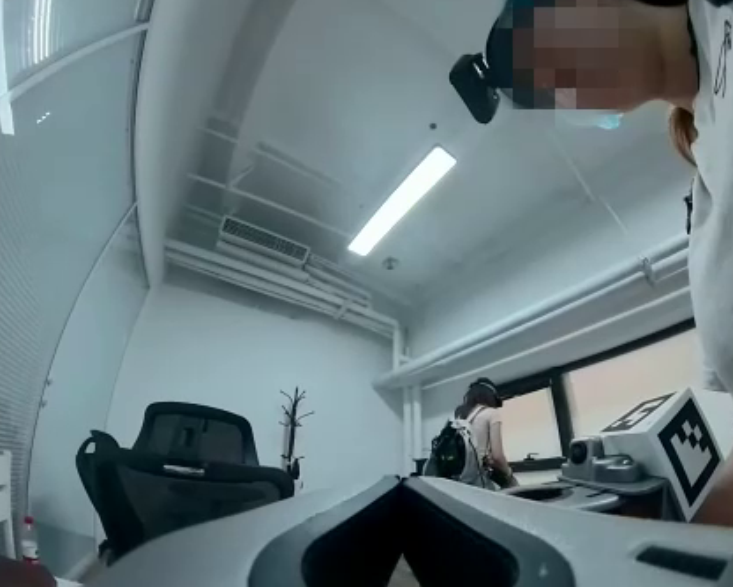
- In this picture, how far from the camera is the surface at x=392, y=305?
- 380 centimeters.
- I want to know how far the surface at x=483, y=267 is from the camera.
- Looks like 304 centimeters.
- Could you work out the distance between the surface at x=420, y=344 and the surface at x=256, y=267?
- Around 221 centimeters.
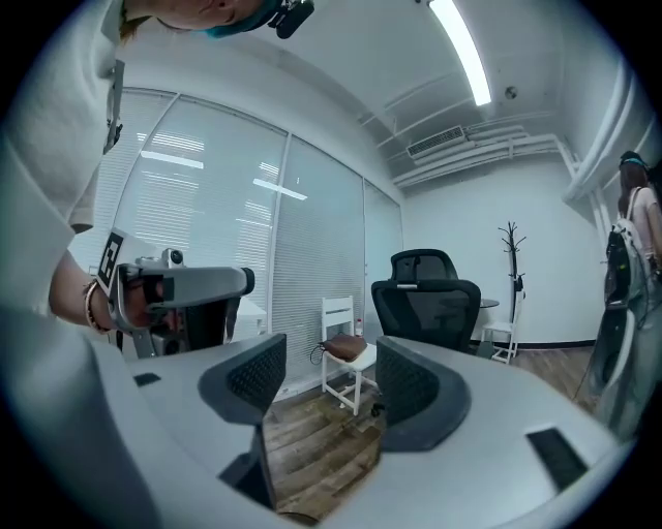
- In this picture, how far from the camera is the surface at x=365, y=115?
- 193 centimeters.
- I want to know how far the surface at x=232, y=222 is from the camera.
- Looks like 95 centimeters.
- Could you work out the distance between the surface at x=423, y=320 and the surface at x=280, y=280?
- Around 96 centimeters.
